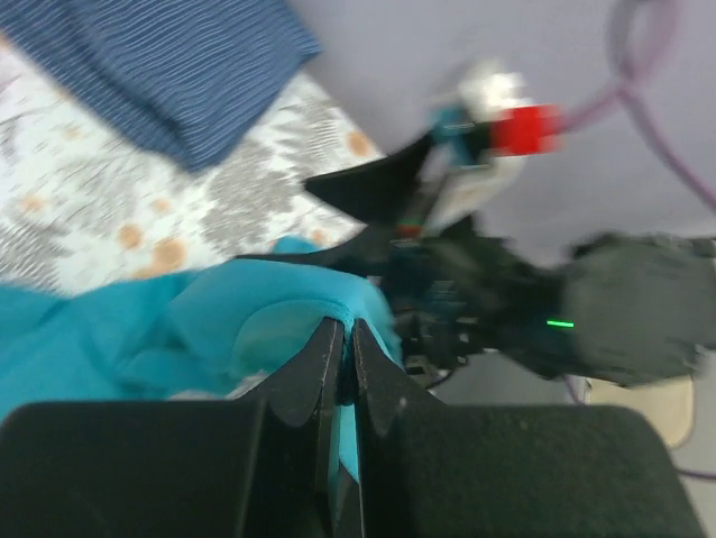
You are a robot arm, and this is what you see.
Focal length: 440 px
the surface at (710, 325) observed depth (millimetres): 170
the surface at (303, 230) observed depth (millimetres): 545
the surface at (334, 325) observed depth (millimetres): 130
the surface at (677, 63) observed depth (millimetres): 486
the surface at (556, 310) observed depth (millimetres): 182
the surface at (186, 276) observed depth (millimetres): 425
the surface at (428, 161) camera range (millimetres): 276
range the surface at (186, 276) to the surface at (677, 63) (millimetres): 570
